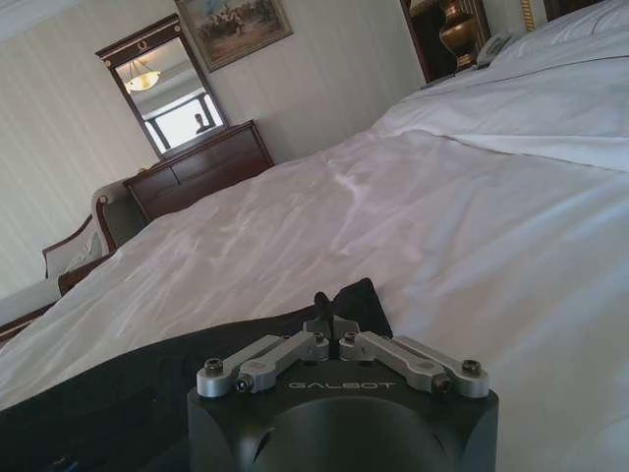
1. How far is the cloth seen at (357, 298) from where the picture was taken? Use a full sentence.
The cloth seen at (357, 298) sits 0.37 meters from the camera.
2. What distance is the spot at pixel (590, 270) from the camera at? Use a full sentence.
The z-distance from the camera to the spot at pixel (590, 270) is 0.29 meters.
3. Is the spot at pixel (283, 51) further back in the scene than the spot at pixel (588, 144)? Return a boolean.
True
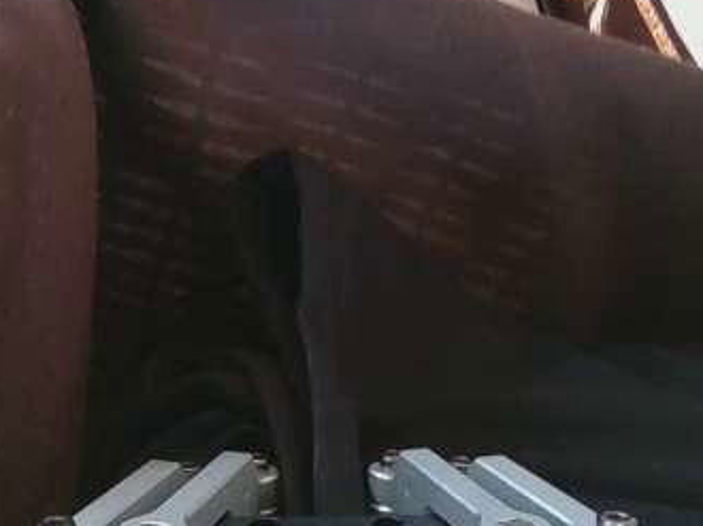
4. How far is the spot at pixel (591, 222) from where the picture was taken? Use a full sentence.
The spot at pixel (591, 222) sits 0.30 meters from the camera.
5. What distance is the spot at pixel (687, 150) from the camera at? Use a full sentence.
The z-distance from the camera to the spot at pixel (687, 150) is 0.29 meters.
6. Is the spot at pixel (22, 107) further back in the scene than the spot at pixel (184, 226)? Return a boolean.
False
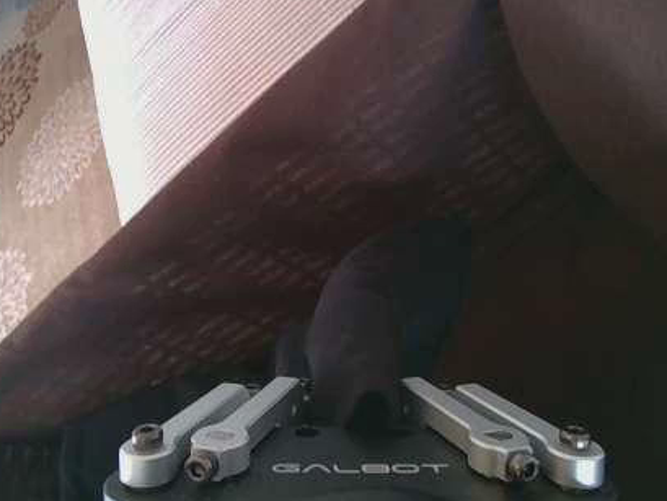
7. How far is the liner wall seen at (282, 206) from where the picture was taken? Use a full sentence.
The liner wall seen at (282, 206) sits 0.32 meters from the camera.
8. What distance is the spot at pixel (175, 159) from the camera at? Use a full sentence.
The z-distance from the camera to the spot at pixel (175, 159) is 0.72 meters.
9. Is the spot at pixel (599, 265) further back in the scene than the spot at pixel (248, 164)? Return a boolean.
True
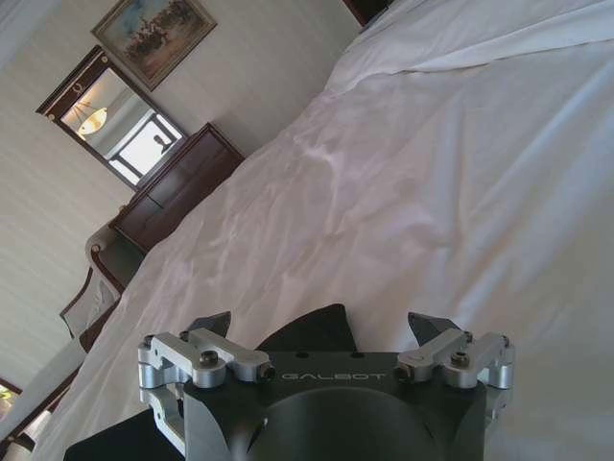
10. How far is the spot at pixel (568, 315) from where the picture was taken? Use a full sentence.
The spot at pixel (568, 315) sits 0.20 meters from the camera.
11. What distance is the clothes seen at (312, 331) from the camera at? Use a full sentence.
The z-distance from the camera to the clothes seen at (312, 331) is 0.33 meters.
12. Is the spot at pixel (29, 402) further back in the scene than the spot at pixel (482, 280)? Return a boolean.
True
